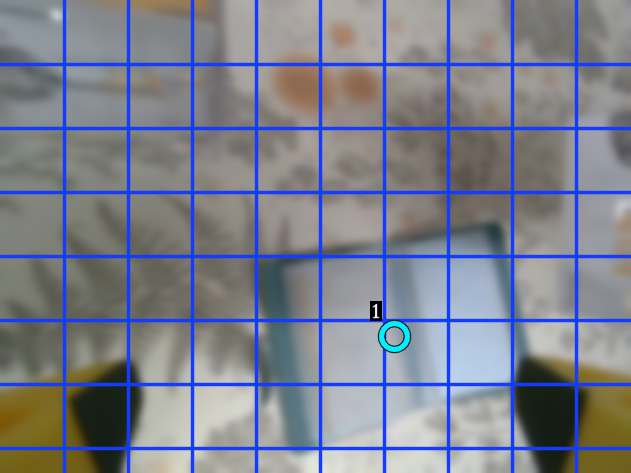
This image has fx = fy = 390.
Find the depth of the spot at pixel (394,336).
approximately 22.3 centimetres
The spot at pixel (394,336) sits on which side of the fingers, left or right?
right
